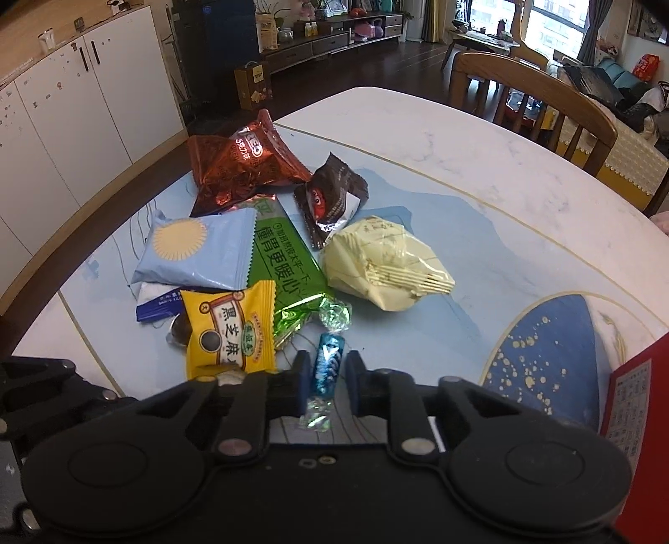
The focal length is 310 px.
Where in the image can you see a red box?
(631,419)

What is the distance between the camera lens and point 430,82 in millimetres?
2284

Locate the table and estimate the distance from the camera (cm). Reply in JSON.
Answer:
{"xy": [460, 142], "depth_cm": 30.0}

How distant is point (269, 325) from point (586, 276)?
0.839 feet

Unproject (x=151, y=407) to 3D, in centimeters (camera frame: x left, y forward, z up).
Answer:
(4.7, 6.8, -3.2)

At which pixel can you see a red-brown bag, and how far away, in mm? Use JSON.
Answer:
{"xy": [238, 163], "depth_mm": 215}

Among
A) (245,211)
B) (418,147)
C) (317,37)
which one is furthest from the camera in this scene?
(317,37)

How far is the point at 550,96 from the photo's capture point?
0.50 meters

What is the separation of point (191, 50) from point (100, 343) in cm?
209.2

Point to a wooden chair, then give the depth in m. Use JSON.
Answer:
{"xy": [531, 92], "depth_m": 0.528}

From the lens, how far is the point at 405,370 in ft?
0.55

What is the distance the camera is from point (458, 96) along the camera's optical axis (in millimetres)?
638

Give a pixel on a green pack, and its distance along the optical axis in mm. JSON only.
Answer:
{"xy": [284, 255], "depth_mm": 189}

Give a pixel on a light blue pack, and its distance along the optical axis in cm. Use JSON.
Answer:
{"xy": [197, 251], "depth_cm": 17.9}

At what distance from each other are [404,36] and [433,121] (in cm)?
426.0

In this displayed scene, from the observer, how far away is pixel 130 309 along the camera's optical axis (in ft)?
0.63

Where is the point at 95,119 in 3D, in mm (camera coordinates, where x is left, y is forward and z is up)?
(1226, 1116, 865)

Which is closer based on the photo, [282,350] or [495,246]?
[282,350]

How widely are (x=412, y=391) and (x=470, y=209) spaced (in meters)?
0.21

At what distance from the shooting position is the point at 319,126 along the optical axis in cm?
31.8

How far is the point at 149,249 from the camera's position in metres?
0.17

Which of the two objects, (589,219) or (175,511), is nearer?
(175,511)

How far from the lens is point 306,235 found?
0.737 ft
